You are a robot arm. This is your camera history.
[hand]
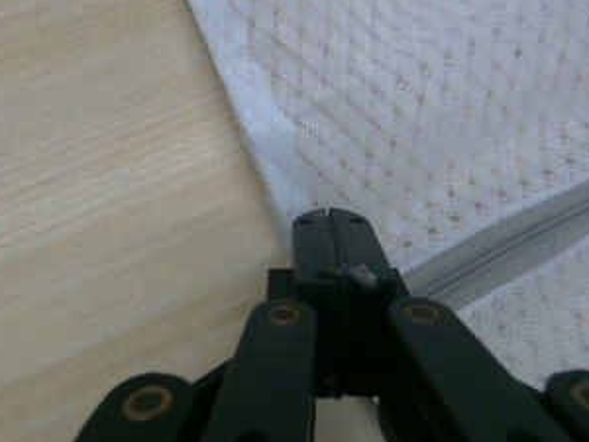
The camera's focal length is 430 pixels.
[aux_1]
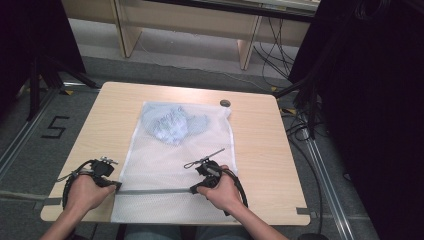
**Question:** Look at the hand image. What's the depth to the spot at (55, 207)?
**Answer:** 113 millimetres.

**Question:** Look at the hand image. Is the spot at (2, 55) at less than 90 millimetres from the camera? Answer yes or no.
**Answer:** No.

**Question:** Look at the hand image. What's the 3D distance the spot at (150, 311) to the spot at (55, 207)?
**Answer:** 38 millimetres.

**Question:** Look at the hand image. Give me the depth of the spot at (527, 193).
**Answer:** 123 millimetres.

